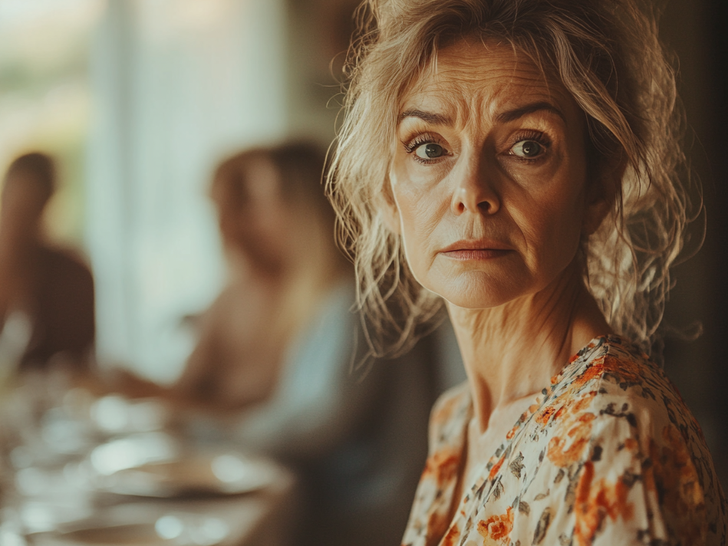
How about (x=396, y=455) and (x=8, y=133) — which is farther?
(x=8, y=133)

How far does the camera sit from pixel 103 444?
2356 millimetres

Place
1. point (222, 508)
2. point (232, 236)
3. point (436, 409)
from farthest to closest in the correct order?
point (232, 236) → point (222, 508) → point (436, 409)

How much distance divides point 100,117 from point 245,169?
2.35ft

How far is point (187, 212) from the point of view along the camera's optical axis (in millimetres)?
3710

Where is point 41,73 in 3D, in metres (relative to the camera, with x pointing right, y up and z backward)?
(-1.35, 0.84, -3.70)

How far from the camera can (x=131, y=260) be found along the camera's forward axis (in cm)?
373

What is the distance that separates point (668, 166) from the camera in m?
0.71

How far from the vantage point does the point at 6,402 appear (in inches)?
84.9

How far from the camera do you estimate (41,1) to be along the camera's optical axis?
12.1 feet

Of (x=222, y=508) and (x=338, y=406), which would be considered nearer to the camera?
(x=222, y=508)

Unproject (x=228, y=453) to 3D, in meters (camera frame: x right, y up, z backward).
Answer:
(-0.34, -0.46, -2.27)

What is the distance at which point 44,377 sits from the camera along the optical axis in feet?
8.36

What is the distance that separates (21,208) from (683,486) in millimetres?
3507

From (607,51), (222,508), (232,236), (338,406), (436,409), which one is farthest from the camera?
(232,236)

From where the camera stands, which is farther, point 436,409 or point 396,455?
point 396,455

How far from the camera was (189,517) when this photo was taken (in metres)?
1.60

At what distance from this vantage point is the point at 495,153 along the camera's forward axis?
602mm

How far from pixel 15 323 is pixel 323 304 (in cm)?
135

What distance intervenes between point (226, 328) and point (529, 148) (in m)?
2.75

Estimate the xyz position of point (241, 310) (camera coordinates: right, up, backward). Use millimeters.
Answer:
(-448, -136, -3258)

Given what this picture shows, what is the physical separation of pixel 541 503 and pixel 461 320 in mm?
207

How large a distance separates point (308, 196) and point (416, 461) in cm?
99
